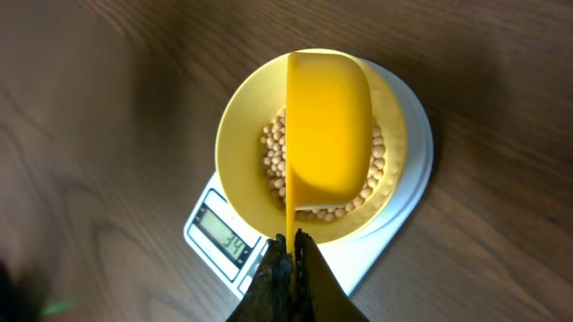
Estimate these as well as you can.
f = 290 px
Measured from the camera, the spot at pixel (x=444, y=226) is two hundred nine millimetres away.
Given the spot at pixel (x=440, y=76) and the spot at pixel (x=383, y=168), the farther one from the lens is the spot at pixel (x=440, y=76).
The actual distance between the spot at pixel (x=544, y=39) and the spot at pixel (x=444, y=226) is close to one hundred forty-nine millimetres.
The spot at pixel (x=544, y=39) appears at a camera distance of two hundred three millimetres.
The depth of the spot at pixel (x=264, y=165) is two hundred eighteen millimetres.
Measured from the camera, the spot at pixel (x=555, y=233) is one hundred eighty-four millimetres away.
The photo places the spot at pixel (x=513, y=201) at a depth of one hundred ninety-five millimetres.
